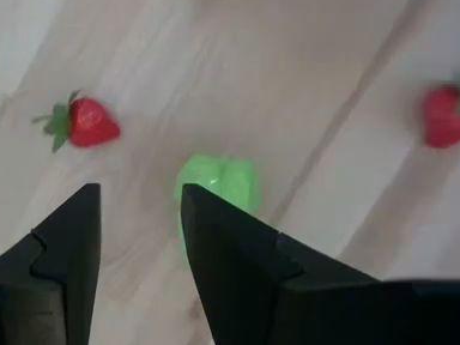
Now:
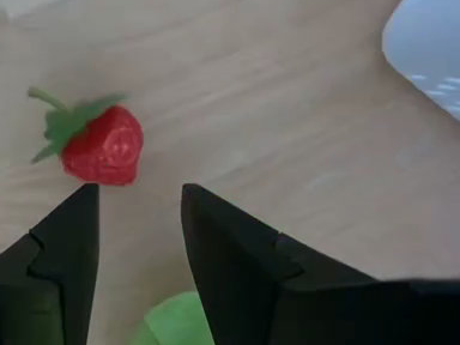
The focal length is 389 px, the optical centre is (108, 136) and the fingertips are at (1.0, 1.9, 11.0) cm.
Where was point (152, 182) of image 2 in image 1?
[133, 128]
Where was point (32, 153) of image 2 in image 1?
[50, 148]
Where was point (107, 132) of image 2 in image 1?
[76, 114]
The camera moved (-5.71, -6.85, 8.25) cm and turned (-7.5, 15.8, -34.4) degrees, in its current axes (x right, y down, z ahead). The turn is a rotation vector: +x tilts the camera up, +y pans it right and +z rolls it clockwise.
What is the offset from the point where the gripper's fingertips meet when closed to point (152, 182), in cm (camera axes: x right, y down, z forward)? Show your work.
Match in image 1: (133, 128)
Lens distortion: small
With the camera's turn undone = (133, 128) rotated by (7.5, -15.8, 34.4) degrees = (46, 63)
Disparity in y = 63 − 182 = -119 px
Pixels from centre = 63 − 136 = -73 px
Depth = (focal length × move down − pixels from centre × move ahead) ÷ disparity = (389 × (-6.85) − (-73) × 8.25) ÷ (-119) = (-2664.65 − (-602.25)) ÷ (-119) = -2062.4 ÷ (-119) = 17.3 cm
Right of the camera = (x − centre x) × depth ÷ focal length = (152 − 108) × 17.3 ÷ 389 = 2.0 cm
Down from the camera = (y − centre y) × depth ÷ focal length = (182 − 136) × 17.3 ÷ 389 = 2.0 cm
From the fingertips = (right, down, depth) − fingertips = (2.0, 2.0, 17.3) − (1.0, 1.9, 11.0) = (1.0, 0.1, 6.3) cm
Would the fingertips close on that exact spot? no
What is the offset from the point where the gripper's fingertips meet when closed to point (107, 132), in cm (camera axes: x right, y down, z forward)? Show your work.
Match in image 1: (76, 114)
Lens distortion: small
With the camera's turn undone = (76, 114) rotated by (7.5, -15.8, 34.4) degrees = (3, 14)
Disparity in y = 14 − 132 = -118 px
Pixels from centre = 14 − 136 = -122 px
Depth = (focal length × move down − pixels from centre × move ahead) ÷ disparity = (389 × (-6.85) − (-122) × 8.25) ÷ (-118) = (-2664.65 − (-1006.5)) ÷ (-118) = -1658.15 ÷ (-118) = 14.1 cm
Right of the camera = (x − centre x) × depth ÷ focal length = (107 − 108) × 14.1 ÷ 389 = 0.0 cm
Down from the camera = (y − centre y) × depth ÷ focal length = (132 − 136) × 14.1 ÷ 389 = -0.1 cm
From the fingertips = (right, down, depth) − fingertips = (0.0, -0.1, 14.1) − (1.0, 1.9, 11.0) = (-1.0, -2.0, 3.1) cm
Would the fingertips close on that exact spot? no
